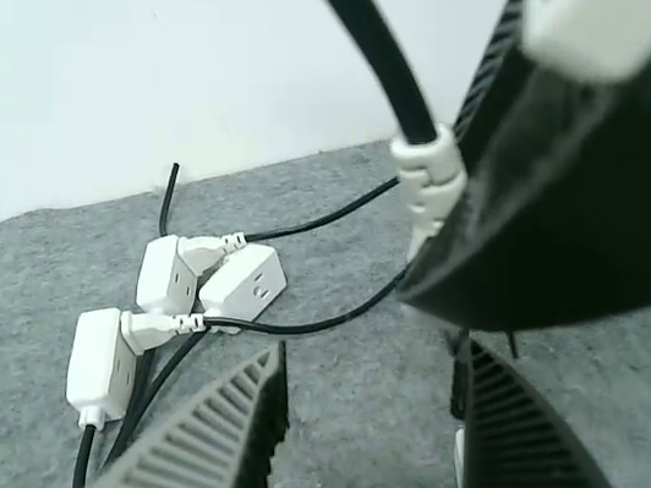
(1) How far back from the lens is pixel (239,350)? [inches] Return JSON.
Solution: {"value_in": 11.5}
(2) Camera-to-pixel (258,389) range? [inches] Return JSON.
Solution: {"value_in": 4.1}
(3) Can you measure pixel (338,338) to pixel (258,389)? [inches] Return JSON.
Solution: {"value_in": 7.5}
(4) What is the direct line distance between pixel (20,481) and pixel (37,318)? [inches] Return JSON.
Solution: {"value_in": 4.5}
(5) Compare pixel (37,318) with pixel (311,195): which one is closer to the camera? Return JSON.
Solution: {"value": "pixel (37,318)"}
(6) Is pixel (280,202) farther from the camera than pixel (338,338), or is it the other way around? Return JSON.
Solution: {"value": "pixel (280,202)"}
(7) What's the distance from my viewpoint to pixel (20,481)? [inches] Return JSON.
Solution: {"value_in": 9.6}
(8) Distance between pixel (280,202) and pixel (239,350) please
[inches] Return JSON.
Solution: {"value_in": 6.1}
